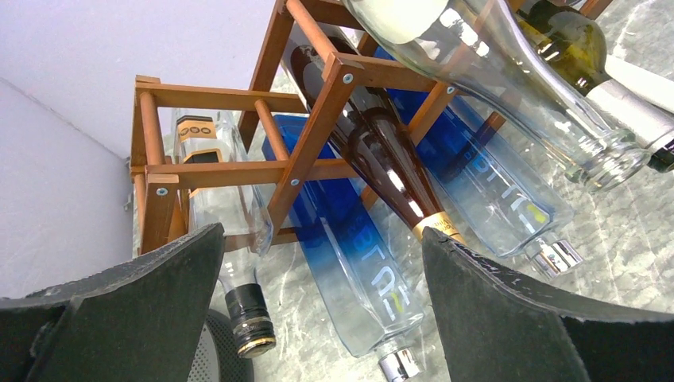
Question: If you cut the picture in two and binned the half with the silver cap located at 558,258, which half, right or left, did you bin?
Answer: right

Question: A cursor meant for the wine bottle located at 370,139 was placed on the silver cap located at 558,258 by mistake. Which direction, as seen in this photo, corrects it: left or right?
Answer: left

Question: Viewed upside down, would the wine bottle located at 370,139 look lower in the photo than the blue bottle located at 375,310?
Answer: yes

